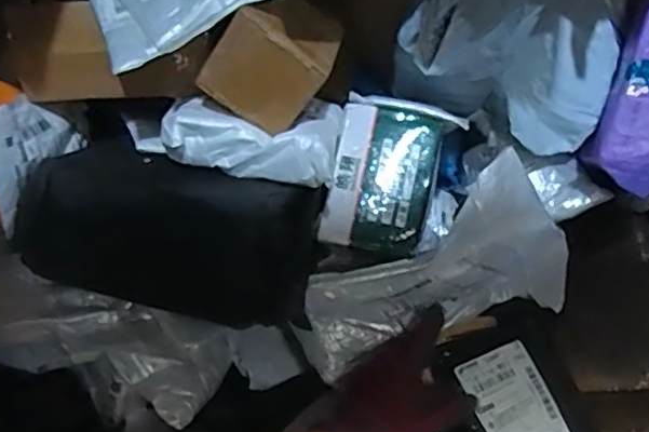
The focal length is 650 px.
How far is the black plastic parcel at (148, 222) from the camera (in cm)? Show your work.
Edges: (19, 194), (314, 269)
Actual size ≈ 28.3 cm
Apparent size = √((314 − 19)² + (269 − 194)²) = 304 px
Distance from the camera = focal length × actual size / apparent size = 650 × 28.3 / 304 = 60.5 cm
